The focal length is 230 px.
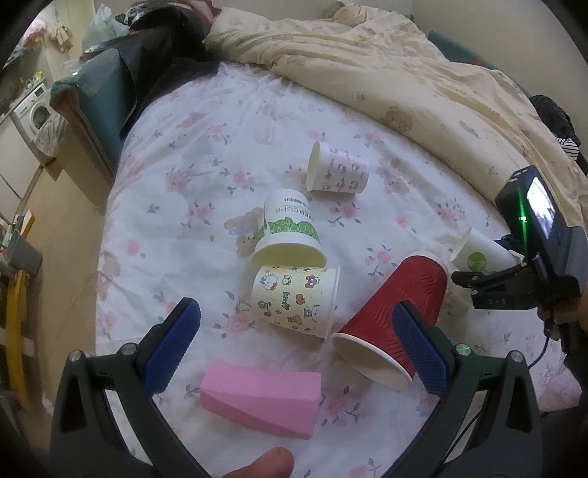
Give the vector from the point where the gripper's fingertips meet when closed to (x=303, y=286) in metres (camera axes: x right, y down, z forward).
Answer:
(0.007, 0.006, 0.050)

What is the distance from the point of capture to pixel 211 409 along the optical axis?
141 mm

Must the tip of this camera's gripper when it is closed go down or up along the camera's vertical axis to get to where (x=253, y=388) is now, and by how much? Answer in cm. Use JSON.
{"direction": "down", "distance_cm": 8.3}

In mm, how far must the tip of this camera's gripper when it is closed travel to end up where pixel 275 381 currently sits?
85

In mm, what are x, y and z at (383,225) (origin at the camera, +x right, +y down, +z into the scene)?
(121, -15, 293)

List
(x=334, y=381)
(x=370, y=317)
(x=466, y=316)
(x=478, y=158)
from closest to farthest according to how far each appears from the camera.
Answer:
(x=370, y=317)
(x=334, y=381)
(x=466, y=316)
(x=478, y=158)

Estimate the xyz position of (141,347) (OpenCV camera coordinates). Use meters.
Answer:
(-0.059, 0.042, 0.064)

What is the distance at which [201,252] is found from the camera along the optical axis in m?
0.254

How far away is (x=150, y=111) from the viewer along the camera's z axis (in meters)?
0.368

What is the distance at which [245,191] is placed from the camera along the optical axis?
303 millimetres

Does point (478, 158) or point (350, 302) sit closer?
point (350, 302)

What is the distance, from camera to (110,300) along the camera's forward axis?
7.66 inches

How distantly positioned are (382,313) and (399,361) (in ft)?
0.147

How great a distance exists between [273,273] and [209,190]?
0.572 ft

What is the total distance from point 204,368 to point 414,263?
239 mm

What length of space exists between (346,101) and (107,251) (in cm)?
51.0

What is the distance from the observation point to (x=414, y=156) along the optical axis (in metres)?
0.354

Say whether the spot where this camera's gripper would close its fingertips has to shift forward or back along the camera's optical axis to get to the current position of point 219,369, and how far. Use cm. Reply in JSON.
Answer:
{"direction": "forward", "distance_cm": 2.9}

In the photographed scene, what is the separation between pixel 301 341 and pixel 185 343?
147mm

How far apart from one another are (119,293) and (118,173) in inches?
8.80

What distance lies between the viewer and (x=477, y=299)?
0.178m

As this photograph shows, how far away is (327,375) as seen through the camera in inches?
7.77

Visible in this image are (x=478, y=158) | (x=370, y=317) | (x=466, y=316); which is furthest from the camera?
(x=478, y=158)

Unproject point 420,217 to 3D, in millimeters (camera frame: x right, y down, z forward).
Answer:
(189, -28, 302)

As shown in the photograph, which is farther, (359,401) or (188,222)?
(188,222)

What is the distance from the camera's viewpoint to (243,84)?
475 mm

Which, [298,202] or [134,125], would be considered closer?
[298,202]
